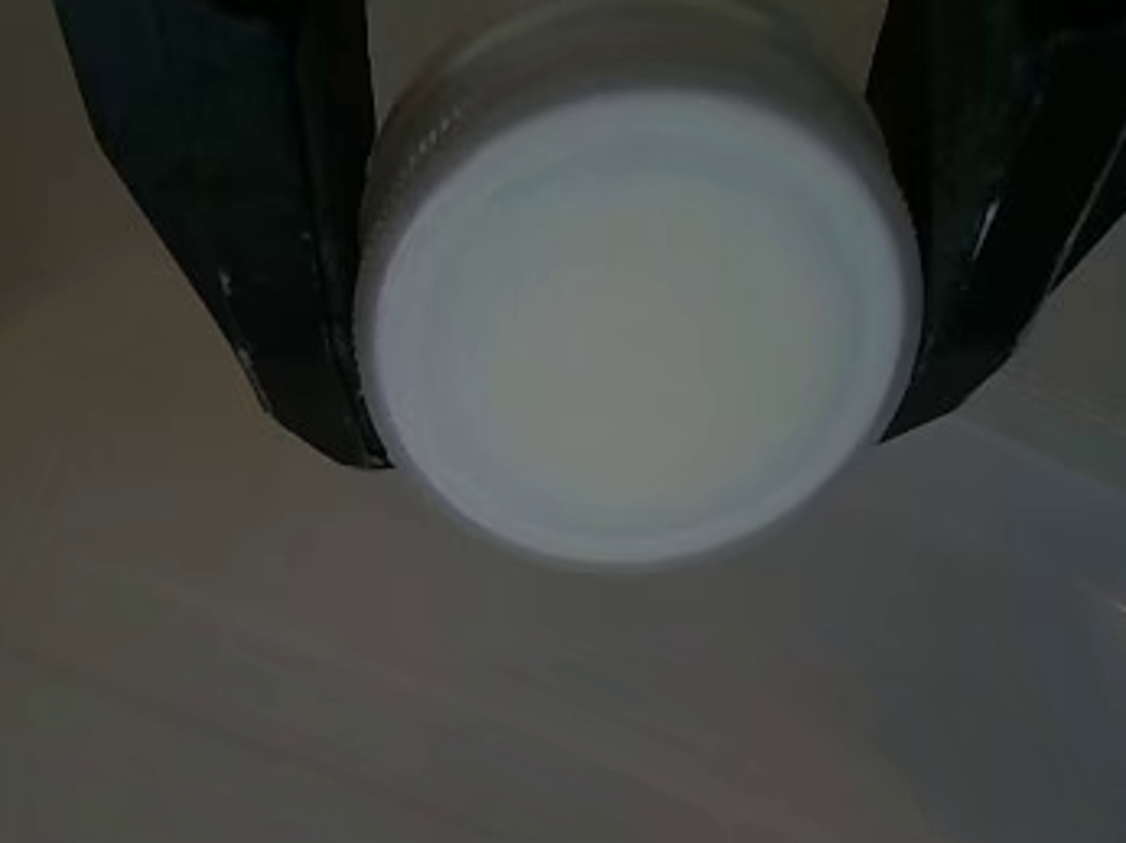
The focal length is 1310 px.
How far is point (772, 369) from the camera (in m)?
0.079
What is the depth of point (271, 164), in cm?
7.2
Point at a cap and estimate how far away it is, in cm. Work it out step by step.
Position in the image: (629, 314)
Edge pixels: (359, 281), (919, 281)
Size in pixels = 919 − 359 = 560 px
Real size ≈ 3.3 cm
Depth = focal length × real size / size in pixels = 1310 × 3.3 / 560 = 7.7 cm
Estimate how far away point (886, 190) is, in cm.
7.3
